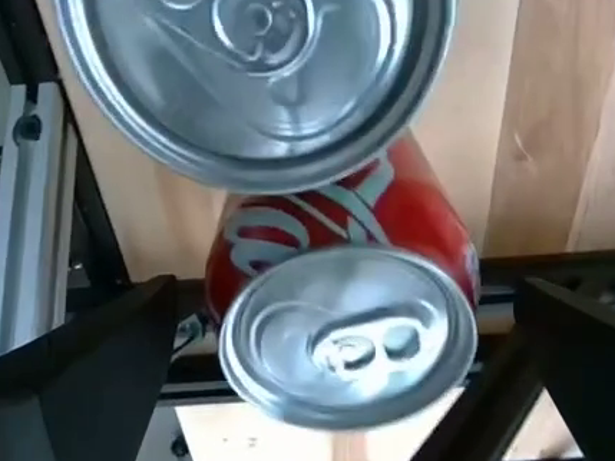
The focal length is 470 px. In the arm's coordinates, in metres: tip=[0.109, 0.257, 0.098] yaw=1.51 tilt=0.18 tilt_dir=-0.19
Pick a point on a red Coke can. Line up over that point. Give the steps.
Red Coke can: at (343, 271)
Spot straight below the gripper: (360, 292)
Error right in the picture: about -0.005 m
Error up in the picture: about 0.014 m
Picture right, in the arm's axes = (cos(yaw), sin(yaw)) = (cos(1.51), sin(1.51)) = (0.061, 0.998)
Picture up, in the arm's axes = (-sin(yaw), cos(yaw)) = (-0.998, 0.061)
Move = error right * picture right + error up * picture up = -0.005 * (0.061, 0.998) + 0.014 * (-0.998, 0.061) = (-0.014, -0.004) m
New position = tip + move = (0.109, 0.257) + (-0.014, -0.004) = (0.095, 0.253) m
Distance to move = sqrt((-0.014)^2 + (-0.004)^2) = 0.015 m
Lined up before moving (within 0.02 m)? 0.015 < 0.02, so yes
